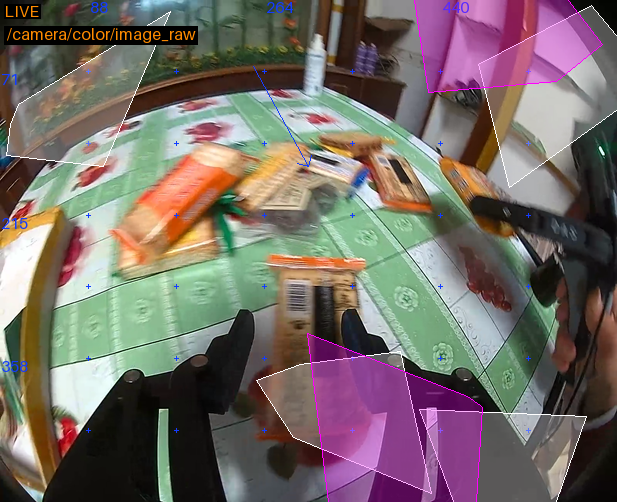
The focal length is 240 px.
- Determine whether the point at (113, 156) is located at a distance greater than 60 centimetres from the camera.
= No.
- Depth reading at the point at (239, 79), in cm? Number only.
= 95.8
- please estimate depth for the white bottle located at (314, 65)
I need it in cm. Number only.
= 44.2
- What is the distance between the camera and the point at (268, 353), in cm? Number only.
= 14.3
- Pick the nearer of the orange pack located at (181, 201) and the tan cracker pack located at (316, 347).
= tan cracker pack
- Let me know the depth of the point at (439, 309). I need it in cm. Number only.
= 17.1
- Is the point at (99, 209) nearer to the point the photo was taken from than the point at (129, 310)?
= No.
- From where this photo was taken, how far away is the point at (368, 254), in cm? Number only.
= 20.2
